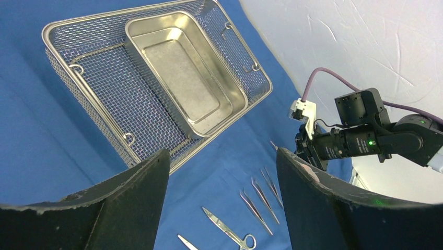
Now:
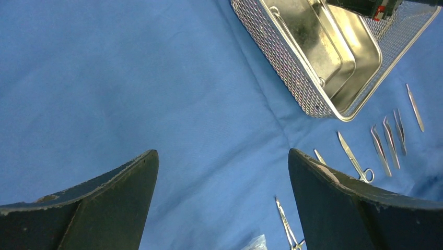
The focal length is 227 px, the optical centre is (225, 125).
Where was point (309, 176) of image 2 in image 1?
on the gripper
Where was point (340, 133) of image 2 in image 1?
[205, 208]
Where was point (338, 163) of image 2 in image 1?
[211, 240]
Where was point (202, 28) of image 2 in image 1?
[9, 139]
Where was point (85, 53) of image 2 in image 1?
out of view
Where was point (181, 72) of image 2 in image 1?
out of view
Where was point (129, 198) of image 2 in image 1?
on the gripper
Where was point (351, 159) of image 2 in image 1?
[225, 231]
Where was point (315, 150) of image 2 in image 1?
[178, 235]
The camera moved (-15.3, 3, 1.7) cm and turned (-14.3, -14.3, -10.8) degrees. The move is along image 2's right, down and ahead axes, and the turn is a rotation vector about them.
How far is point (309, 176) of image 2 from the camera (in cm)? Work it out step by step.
In image 1: it moves with the camera, so can't triangulate
Depth ≈ 11.1 cm
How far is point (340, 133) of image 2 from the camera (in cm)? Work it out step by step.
In image 1: (205, 208)
Lens distortion: small
Without the rotation = (205, 208) rotated by (14.3, 14.3, 10.8) degrees = (252, 149)
Shift in x = 252 − 340 = -88 px
Pixels from centre = 252 − 225 = 27 px
Depth = (focal length × move right − pixels from centre × move ahead) ÷ shift = (227 × (-15.3) − 27 × 1.7) ÷ (-88) = (-3473.1 − 45.9) ÷ (-88) = -3519 ÷ (-88) = 40.0 cm
